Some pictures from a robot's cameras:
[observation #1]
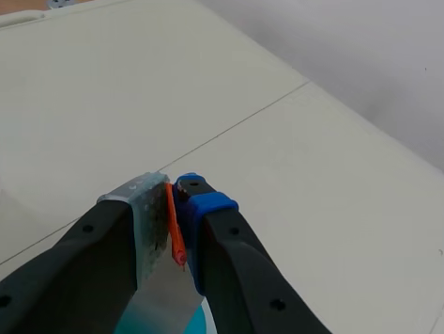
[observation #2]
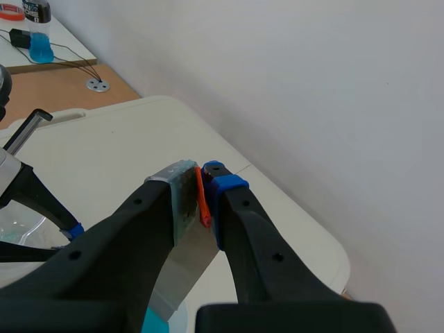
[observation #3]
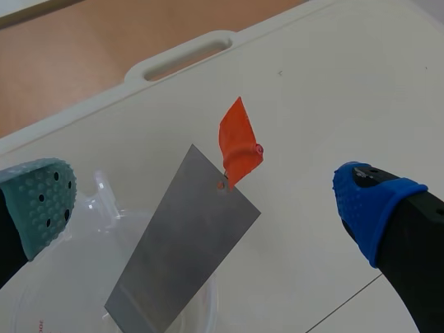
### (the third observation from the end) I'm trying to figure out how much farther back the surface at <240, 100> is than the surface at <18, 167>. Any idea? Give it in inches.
About 5.3 inches

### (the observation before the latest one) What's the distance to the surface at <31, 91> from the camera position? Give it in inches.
About 31.9 inches

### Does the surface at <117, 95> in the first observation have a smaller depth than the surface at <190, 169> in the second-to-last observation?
No

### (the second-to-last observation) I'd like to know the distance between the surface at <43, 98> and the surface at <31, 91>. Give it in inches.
About 1.7 inches

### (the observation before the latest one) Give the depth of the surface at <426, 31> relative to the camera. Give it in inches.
About 17.4 inches

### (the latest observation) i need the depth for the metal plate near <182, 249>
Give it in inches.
About 6.4 inches

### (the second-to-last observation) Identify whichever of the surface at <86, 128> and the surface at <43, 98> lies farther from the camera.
The surface at <43, 98>

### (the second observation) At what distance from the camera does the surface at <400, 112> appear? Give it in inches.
About 20.0 inches

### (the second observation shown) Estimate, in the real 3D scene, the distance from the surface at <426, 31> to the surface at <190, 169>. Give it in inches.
About 20.6 inches

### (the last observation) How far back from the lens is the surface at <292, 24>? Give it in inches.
About 14.3 inches

